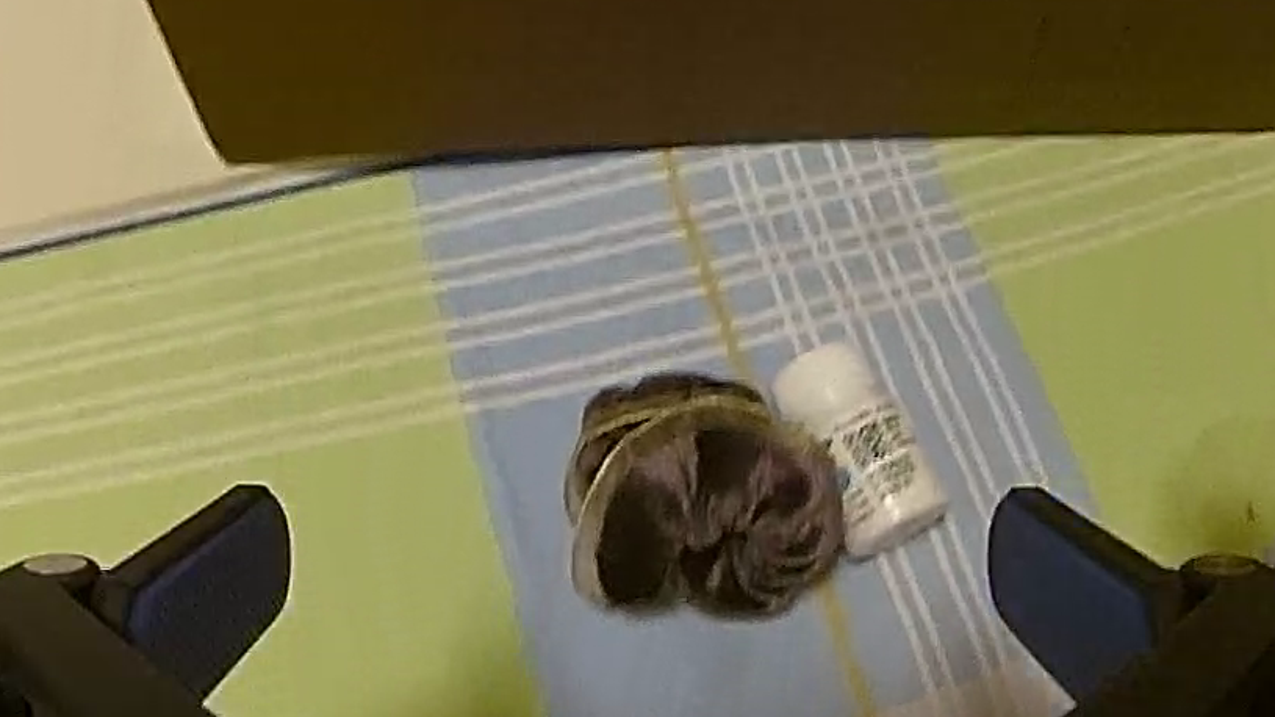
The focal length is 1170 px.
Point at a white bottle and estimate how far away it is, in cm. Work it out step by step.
Pixel: (862, 456)
Edges: (812, 349), (905, 542)
Span in the image = sqrt((905 - 812)**2 + (542 - 349)**2) = 214 px
True span ~ 5.0 cm
Depth = focal length * true span / span in the image = 1170 * 5.0 / 214 = 27.3 cm
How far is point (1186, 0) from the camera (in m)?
0.278
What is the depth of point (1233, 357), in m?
0.303
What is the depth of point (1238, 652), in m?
0.078
